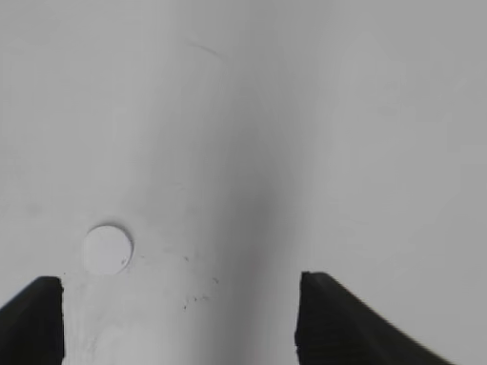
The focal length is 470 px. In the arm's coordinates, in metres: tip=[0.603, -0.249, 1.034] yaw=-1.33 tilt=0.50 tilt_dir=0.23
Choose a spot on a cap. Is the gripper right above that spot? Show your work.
Cap: at (108, 248)
Where the gripper would land: (175, 267)
Gap right in the image ≈ -0.053 m
Gap up in the image ≈ 0.016 m
Image right, in the arm's axes = (cos(yaw), sin(yaw)) = (cos(-1.33), sin(-1.33)) = (0.238, -0.971)
Image up, in the arm's axes = (-sin(yaw), cos(yaw)) = (0.971, 0.238)
Move = gap right · image right + gap up · image up = -0.053 · (0.238, -0.971) + 0.016 · (0.971, 0.238) = (0.003, 0.055) m
New position = tip + move = (0.603, -0.249) + (0.003, 0.055) = (0.606, -0.194) m
Distance to move = √(0.003² + 0.055²) = 0.055 m
Lined up (within 0.02 m)? 0.055 ≥ 0.02, so no
